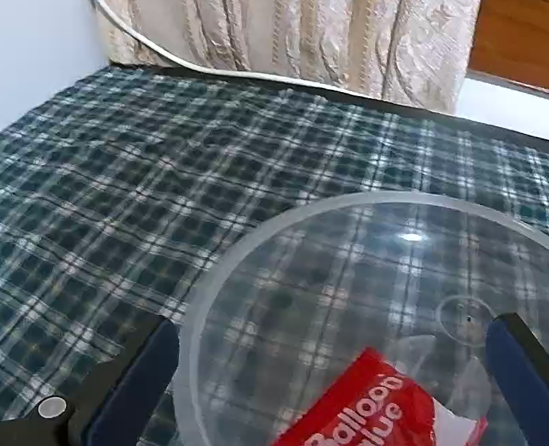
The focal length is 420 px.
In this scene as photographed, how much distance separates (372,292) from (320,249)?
0.044m

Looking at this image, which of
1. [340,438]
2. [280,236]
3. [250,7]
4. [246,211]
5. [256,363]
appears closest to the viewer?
[340,438]

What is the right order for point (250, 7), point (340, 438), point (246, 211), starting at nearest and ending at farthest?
point (340, 438) < point (246, 211) < point (250, 7)

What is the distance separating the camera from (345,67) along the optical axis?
1.441 feet

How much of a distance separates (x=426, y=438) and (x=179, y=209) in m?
0.213

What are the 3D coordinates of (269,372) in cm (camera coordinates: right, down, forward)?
(-0.4, 7.1, 19.3)

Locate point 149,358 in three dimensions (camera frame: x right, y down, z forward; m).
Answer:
(-0.031, 0.033, 0.097)

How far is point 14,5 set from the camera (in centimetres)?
33.5

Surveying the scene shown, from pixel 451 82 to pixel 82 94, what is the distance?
42.0 cm

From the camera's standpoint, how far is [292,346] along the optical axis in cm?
20.5

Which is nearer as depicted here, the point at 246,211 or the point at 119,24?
the point at 246,211

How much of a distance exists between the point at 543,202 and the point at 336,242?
7.77 inches

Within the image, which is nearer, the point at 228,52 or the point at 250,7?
the point at 250,7

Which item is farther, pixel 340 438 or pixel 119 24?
pixel 119 24

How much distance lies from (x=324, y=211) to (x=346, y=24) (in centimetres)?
25.7

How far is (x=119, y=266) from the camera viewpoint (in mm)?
241

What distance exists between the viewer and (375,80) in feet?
1.445

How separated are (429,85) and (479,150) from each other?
0.100 meters

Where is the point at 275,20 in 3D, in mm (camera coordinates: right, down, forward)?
(-4, -213, 407)

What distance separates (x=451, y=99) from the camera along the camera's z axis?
0.428 m

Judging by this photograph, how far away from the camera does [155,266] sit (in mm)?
243

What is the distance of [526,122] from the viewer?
0.414 meters

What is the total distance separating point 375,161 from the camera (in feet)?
1.131
